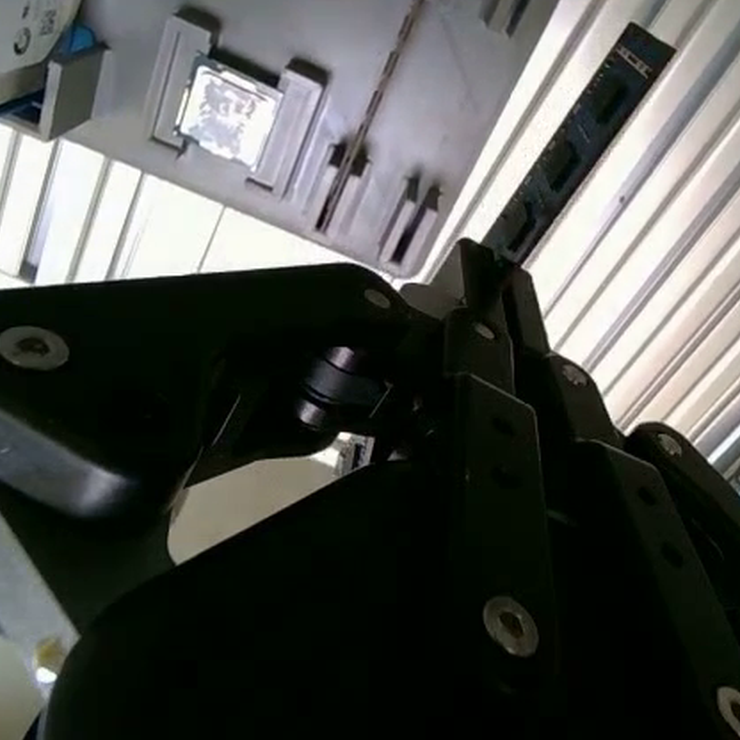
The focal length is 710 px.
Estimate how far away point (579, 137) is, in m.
0.14
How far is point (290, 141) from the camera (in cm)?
30.0
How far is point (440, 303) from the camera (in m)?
0.12
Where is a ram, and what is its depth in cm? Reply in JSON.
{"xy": [582, 132], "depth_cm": 13.9}
